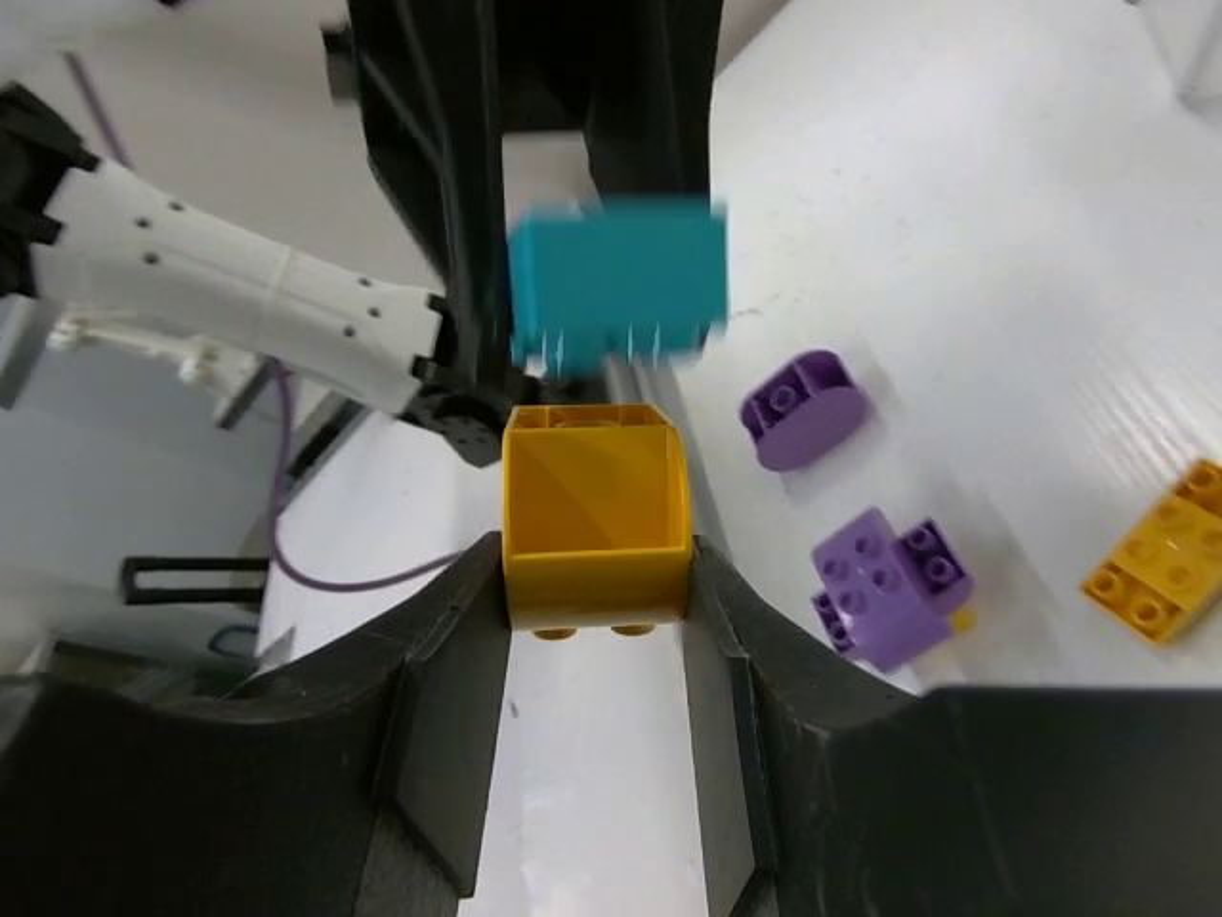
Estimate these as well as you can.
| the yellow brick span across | 3.3 cm. |
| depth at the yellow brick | 13.5 cm. |
